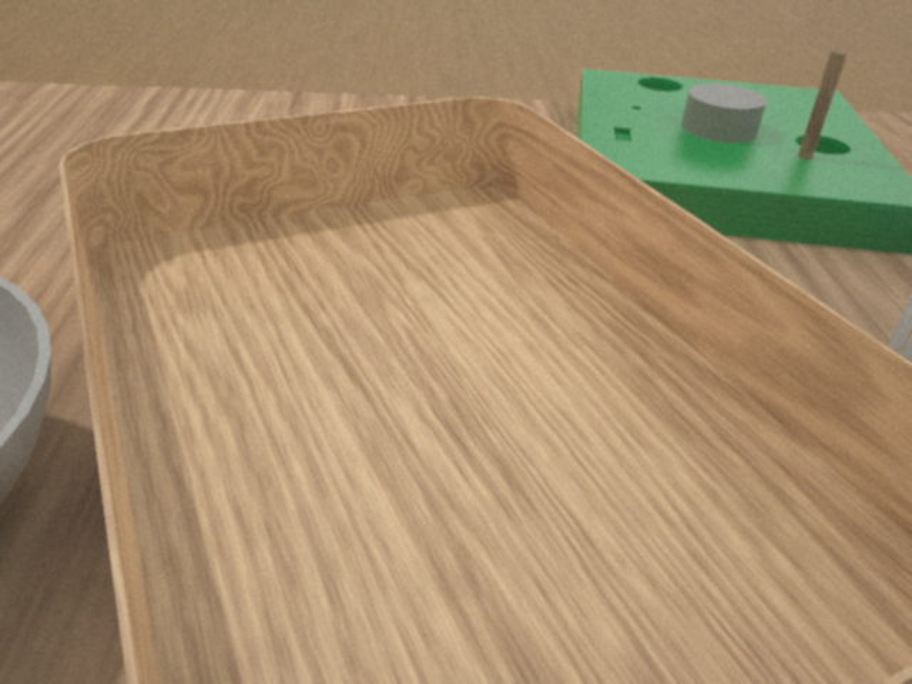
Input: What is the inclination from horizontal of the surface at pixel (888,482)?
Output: Approximately 90°
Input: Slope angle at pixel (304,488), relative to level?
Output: Approximately 0°
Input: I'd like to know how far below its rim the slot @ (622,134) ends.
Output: Approximately 0.4 cm
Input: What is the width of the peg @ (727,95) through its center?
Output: Approximately 4.5 cm
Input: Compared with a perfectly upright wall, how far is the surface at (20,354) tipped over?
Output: Approximately 24°
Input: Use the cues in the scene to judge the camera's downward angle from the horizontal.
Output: Approximately 36°
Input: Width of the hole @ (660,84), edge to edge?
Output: Approximately 3.1 cm
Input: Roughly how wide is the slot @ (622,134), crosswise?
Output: Approximately 1.0 cm
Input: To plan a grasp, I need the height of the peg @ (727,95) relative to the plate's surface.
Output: Approximately 2.0 cm
